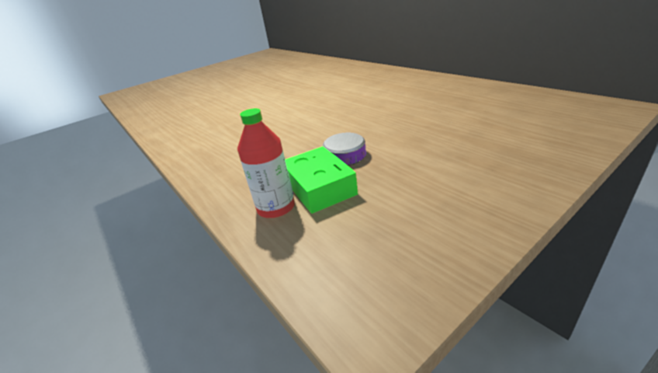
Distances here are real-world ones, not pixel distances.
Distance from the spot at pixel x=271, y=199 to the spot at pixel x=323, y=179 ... 8.6cm
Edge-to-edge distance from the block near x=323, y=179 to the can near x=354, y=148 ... 0.6cm
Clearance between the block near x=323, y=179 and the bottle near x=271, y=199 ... 0.8cm
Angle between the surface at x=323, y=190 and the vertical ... 1 degree
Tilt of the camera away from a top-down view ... 57 degrees
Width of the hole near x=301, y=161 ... 2.6cm
